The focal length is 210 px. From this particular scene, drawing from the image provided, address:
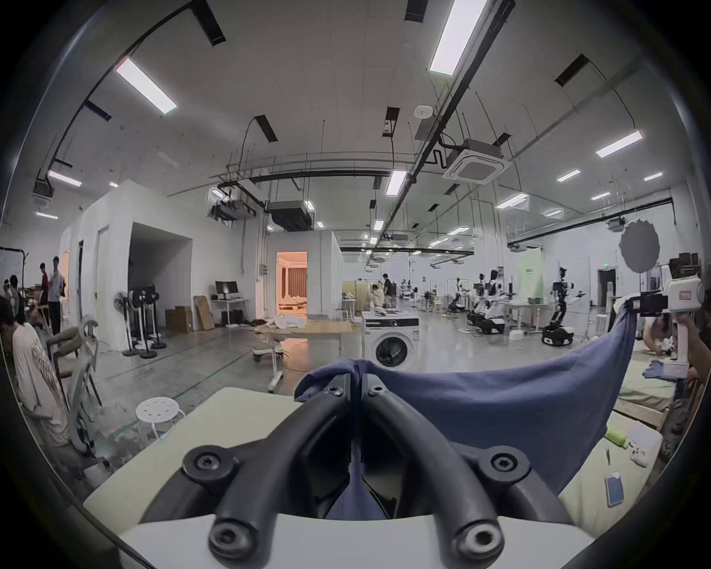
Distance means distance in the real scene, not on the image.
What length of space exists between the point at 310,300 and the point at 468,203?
23.637 feet

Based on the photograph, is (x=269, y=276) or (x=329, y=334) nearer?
(x=329, y=334)

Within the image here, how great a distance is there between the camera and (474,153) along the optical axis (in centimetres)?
266.4

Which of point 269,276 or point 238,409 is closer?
point 238,409

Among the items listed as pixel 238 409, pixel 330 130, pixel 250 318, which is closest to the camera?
pixel 238 409

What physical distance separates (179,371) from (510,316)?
27.274ft

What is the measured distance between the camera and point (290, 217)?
19.528 ft

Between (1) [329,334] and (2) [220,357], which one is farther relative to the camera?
(2) [220,357]

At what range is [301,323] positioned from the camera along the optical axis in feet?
7.379

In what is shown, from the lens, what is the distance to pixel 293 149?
17.706 ft

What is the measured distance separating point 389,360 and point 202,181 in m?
8.805

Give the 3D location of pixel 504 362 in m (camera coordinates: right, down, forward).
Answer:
(2.363, 1.229, 2.650)

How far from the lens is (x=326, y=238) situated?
7187 mm

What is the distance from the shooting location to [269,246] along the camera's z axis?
22.977 ft

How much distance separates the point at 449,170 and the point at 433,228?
5907 millimetres

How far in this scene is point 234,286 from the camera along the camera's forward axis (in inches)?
220.53

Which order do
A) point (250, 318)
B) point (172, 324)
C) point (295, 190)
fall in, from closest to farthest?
point (172, 324)
point (250, 318)
point (295, 190)

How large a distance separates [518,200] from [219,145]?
865.5 cm

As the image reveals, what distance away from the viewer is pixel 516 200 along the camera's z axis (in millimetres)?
4233

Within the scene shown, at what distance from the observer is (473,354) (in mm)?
3222

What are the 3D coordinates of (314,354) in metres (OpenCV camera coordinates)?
(-0.735, 1.231, 3.543)

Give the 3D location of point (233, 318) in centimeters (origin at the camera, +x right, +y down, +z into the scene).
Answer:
(-352.6, 95.6, 534.3)

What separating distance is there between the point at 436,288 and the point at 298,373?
23.654 feet
